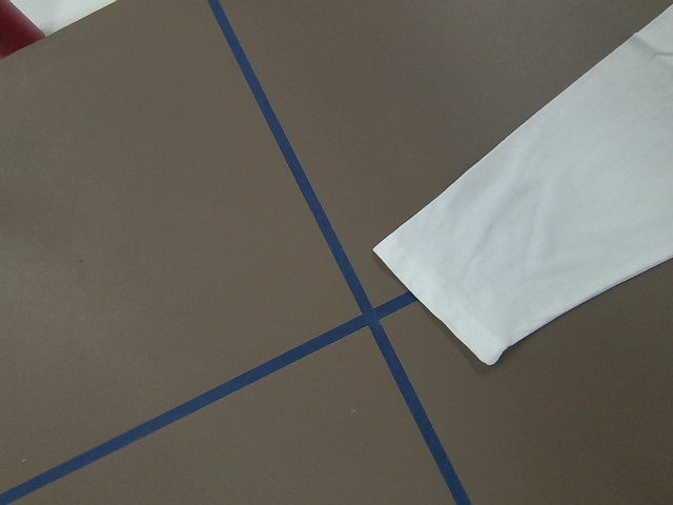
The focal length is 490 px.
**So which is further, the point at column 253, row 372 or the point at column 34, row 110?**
The point at column 34, row 110 sits farther back.

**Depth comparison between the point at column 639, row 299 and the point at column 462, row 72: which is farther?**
The point at column 462, row 72 is more distant.

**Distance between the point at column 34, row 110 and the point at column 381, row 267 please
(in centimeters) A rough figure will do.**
It's about 38 centimeters.

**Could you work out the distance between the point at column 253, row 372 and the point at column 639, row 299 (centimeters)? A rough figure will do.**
Around 31 centimeters.

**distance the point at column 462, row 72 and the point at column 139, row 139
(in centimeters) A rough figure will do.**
Around 30 centimeters, point to point.

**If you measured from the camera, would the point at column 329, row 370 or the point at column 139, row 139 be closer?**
Looks like the point at column 329, row 370.

